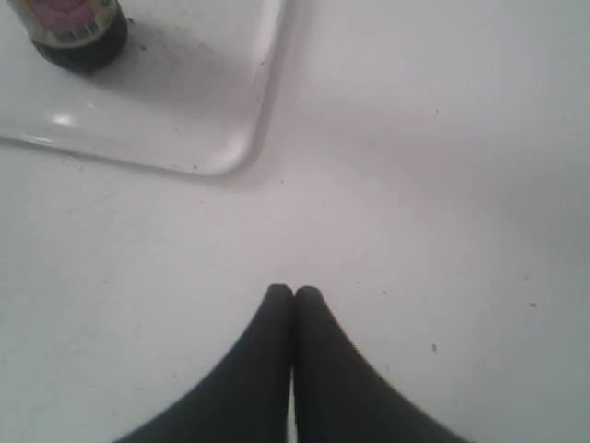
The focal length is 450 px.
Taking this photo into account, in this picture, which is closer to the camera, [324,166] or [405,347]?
[405,347]

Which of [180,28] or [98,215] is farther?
[180,28]

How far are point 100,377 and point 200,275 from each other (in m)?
0.084

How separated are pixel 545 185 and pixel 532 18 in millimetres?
147

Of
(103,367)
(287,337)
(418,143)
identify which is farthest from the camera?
(418,143)

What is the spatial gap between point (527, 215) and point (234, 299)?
0.218 metres

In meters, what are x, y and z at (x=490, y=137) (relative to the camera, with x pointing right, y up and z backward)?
(0.150, 0.050, -0.348)

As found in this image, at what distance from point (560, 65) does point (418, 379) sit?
0.896 ft

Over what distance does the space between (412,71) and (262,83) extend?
11.9cm

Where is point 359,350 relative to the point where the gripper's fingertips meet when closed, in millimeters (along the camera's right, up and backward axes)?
(43, -64, -177)

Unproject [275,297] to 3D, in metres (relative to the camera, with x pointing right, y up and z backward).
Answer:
(-0.005, -0.024, -0.113)

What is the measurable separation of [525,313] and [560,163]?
118 millimetres

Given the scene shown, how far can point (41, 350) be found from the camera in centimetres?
28.4

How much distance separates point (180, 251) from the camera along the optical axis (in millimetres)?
307

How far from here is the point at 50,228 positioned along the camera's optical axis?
306 mm

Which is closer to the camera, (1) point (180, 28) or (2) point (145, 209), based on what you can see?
(2) point (145, 209)

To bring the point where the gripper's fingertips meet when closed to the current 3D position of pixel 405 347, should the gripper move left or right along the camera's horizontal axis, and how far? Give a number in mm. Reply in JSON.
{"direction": "right", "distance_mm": 74}

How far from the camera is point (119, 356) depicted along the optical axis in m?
0.286

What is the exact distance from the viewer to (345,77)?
35.6 centimetres

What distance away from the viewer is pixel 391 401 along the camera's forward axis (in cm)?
7.0

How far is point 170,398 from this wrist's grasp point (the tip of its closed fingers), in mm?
198

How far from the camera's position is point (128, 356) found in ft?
0.939

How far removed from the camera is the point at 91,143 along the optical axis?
323 mm

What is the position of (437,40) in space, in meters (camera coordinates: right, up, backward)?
(0.116, 0.132, -0.371)

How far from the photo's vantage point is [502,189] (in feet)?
1.104

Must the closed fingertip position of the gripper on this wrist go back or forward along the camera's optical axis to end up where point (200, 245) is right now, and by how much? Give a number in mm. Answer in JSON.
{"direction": "forward", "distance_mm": 189}

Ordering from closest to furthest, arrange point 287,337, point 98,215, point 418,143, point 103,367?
point 287,337
point 103,367
point 98,215
point 418,143
